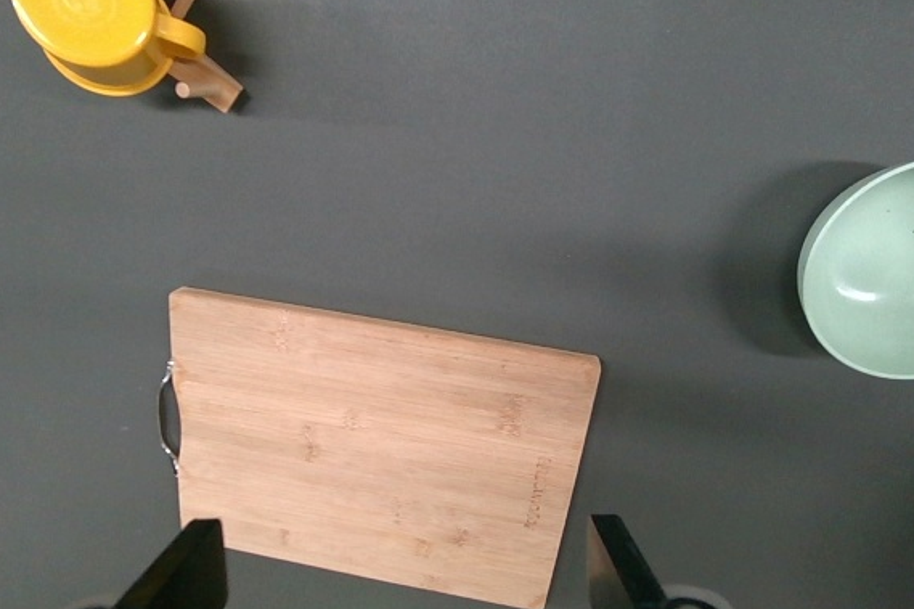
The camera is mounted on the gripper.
Moving forward 0.66 m along where it's aimed, does the hand stay short of the cutting board at x=376, y=444?
no
What lateral offset separates the cutting board at x=376, y=444 from the gripper's fingertips (metres)? Round it.
left: 0.05 m
